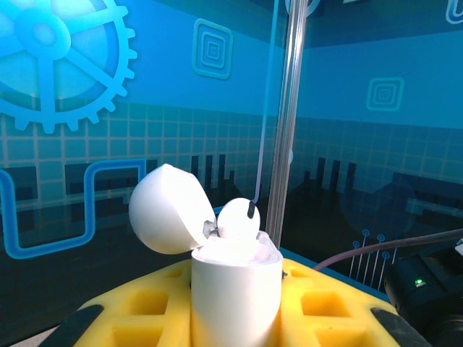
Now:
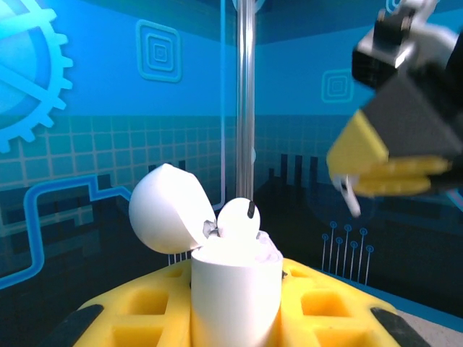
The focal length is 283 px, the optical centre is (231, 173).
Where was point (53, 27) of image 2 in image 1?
[124, 22]
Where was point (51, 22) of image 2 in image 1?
[123, 17]
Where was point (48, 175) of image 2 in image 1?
[106, 154]
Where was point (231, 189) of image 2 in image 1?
[265, 187]
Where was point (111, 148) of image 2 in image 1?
[160, 136]
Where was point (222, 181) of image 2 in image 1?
[257, 179]
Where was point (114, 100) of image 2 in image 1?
[168, 92]
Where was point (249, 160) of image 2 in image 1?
[286, 161]
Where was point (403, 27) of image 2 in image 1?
moved
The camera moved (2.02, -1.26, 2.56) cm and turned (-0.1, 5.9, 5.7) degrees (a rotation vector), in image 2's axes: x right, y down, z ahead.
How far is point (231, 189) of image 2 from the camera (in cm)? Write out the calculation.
Same point in image 1: (265, 187)
Lens distortion: small
Corrected for the turn = (265, 187) rotated by (0.1, -5.9, -5.7) degrees = (237, 184)
Parallax in x = 237 - 231 = 6 px, too small to triangulate
Depth by eye ≈ 84.0 cm
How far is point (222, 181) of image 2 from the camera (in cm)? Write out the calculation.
Same point in image 1: (257, 179)
Lens distortion: small
Corrected for the turn = (257, 179) rotated by (0.1, -5.9, -5.7) degrees = (228, 177)
Parallax in x = 228 - 222 = 6 px, too small to triangulate
Depth by eye ≈ 80.7 cm
